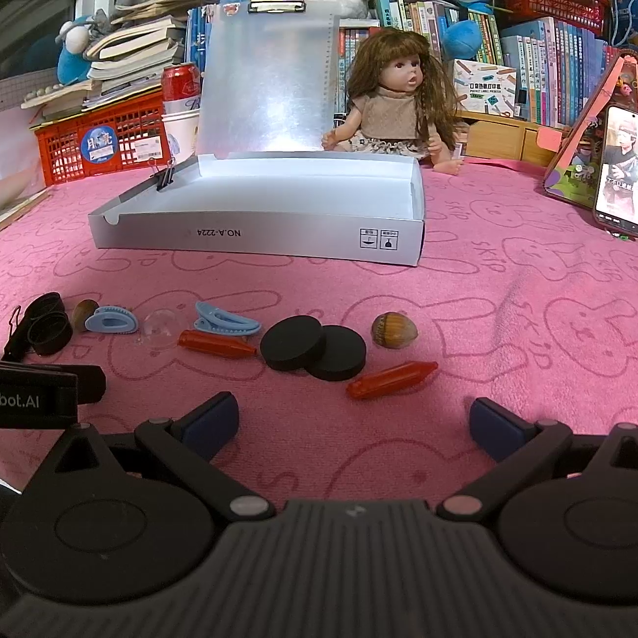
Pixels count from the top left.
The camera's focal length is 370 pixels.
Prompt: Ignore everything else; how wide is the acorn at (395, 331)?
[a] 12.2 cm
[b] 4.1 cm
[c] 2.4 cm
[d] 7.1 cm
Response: [c] 2.4 cm

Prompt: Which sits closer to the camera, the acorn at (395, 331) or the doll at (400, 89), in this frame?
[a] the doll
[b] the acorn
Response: [b] the acorn

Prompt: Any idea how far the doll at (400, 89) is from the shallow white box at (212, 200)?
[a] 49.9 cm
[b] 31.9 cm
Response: [b] 31.9 cm

